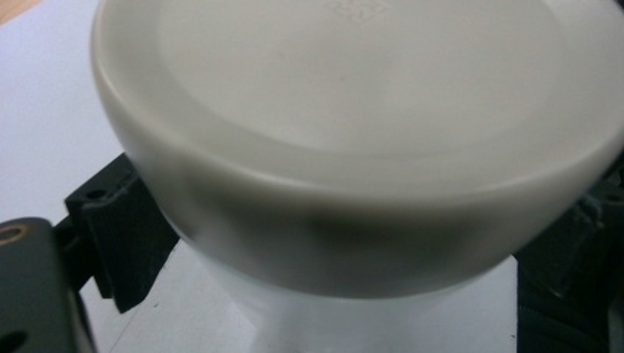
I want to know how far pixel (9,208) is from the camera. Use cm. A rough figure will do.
That's 21 cm.
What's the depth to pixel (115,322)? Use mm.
Looks like 173 mm.
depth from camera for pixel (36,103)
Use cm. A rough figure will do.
Estimated at 26 cm.
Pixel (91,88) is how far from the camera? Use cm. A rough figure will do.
Approximately 28 cm.
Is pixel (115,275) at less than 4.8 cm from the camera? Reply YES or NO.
NO
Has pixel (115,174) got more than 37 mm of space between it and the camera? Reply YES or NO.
YES
